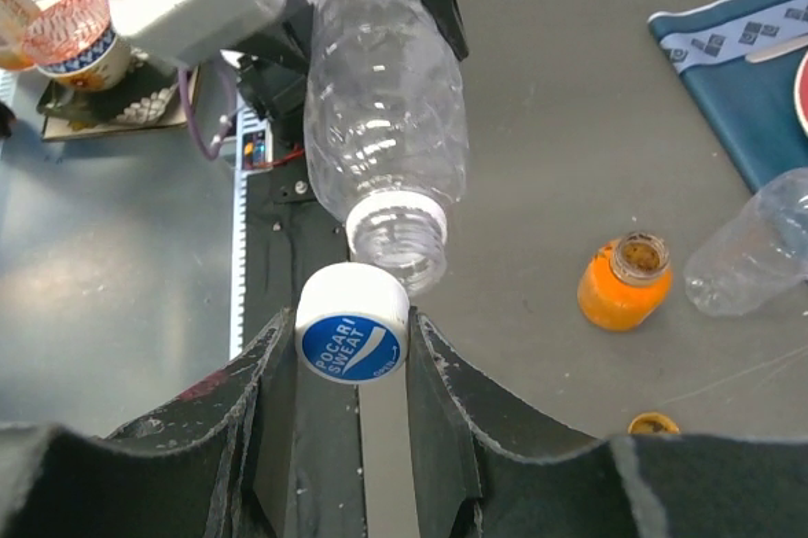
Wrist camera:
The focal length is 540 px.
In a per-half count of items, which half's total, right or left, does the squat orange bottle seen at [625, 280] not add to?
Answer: left
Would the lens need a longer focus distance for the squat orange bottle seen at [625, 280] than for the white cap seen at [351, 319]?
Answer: yes
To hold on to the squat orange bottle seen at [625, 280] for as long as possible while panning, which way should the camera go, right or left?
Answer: right
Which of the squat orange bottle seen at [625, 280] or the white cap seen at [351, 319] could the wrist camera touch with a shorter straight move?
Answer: the white cap
